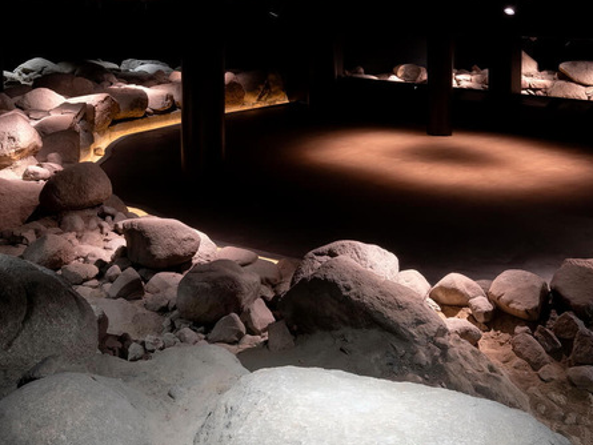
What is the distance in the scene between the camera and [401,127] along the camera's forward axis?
14.2 metres

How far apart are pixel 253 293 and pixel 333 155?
6.67 m

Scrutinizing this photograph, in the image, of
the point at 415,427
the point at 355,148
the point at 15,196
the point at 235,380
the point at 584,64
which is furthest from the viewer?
the point at 584,64

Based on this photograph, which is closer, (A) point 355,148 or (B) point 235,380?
(B) point 235,380

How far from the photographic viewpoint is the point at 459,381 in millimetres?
3665

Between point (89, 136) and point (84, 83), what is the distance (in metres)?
2.21

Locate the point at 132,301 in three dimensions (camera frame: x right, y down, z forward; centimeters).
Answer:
(-110, 53, 519)

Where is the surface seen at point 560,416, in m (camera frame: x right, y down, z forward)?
(1.37, 1.00, 4.06)

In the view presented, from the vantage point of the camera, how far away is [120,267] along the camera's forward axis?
5.98 m

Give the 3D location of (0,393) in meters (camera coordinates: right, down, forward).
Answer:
(-1.05, 0.61, 2.77)

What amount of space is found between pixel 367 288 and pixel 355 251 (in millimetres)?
1426

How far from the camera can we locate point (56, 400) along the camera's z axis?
2.30 m

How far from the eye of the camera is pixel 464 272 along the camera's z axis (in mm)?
6571

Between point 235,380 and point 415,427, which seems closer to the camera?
point 415,427

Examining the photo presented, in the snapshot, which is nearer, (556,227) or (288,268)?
(288,268)

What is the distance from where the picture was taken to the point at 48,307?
306 centimetres

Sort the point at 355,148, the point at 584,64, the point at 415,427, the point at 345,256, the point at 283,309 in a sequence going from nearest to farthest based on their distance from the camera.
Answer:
1. the point at 415,427
2. the point at 283,309
3. the point at 345,256
4. the point at 355,148
5. the point at 584,64

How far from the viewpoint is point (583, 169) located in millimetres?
10521

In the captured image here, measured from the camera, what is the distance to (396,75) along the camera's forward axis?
17930mm

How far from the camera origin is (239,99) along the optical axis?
15.9 metres

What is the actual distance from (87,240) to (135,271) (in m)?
1.10

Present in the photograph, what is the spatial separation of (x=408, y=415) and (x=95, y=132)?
10526 mm

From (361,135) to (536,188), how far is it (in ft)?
14.3
